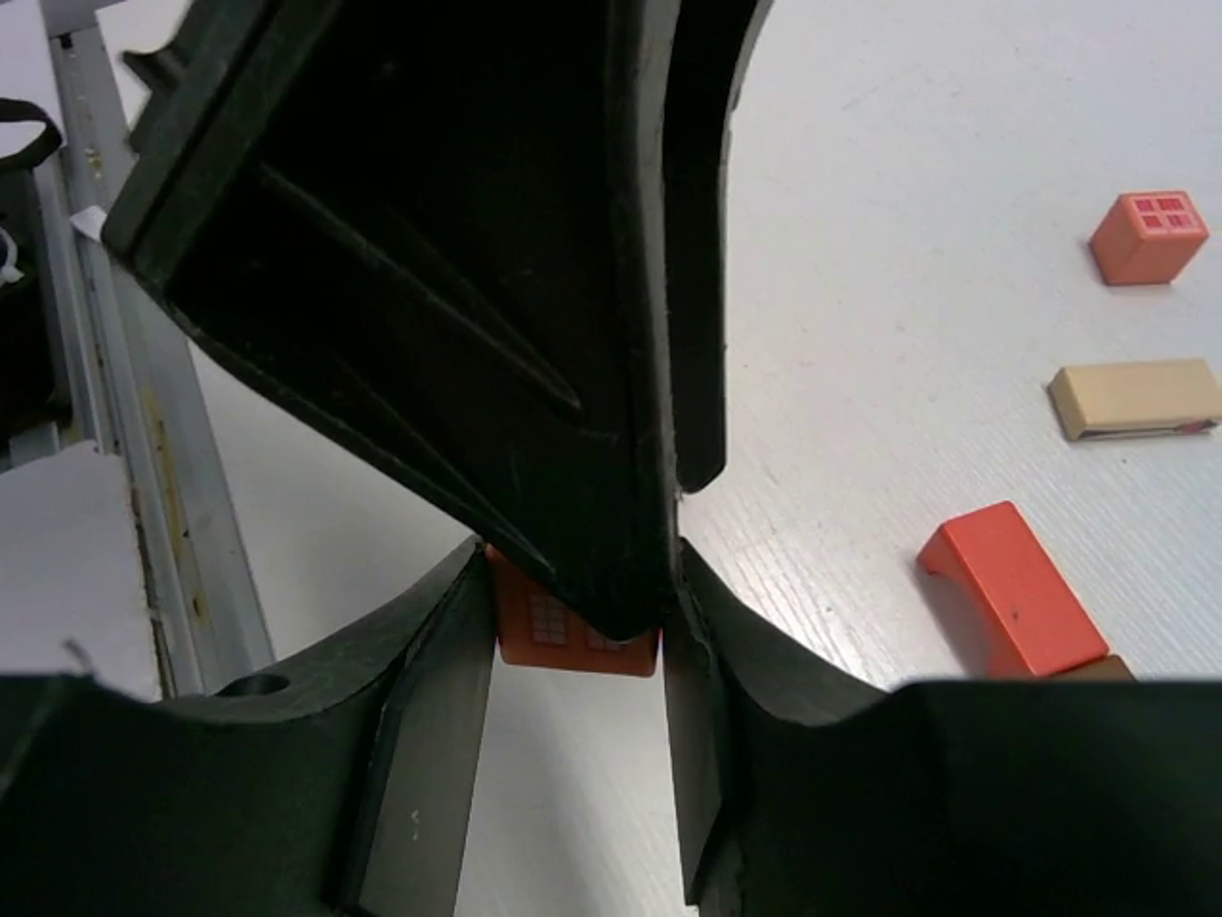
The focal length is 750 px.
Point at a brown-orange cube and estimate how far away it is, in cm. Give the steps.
Position in the image: (1152, 230)
Edges: (1149, 191), (1149, 283)
Span in pixels = 283 - 191 = 92 px
Real span ≈ 4.1 cm
Distance from the camera = focal length · real span / span in pixels = 750 · 4.1 / 92 = 33.4 cm
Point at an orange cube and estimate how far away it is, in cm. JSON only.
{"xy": [541, 631], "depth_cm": 13.2}
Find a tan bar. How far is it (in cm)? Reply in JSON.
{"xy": [1165, 396], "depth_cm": 30.4}
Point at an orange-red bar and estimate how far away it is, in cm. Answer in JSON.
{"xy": [1041, 631], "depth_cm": 24.6}
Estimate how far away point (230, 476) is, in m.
0.333
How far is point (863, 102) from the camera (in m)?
0.429
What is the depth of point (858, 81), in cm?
43.9
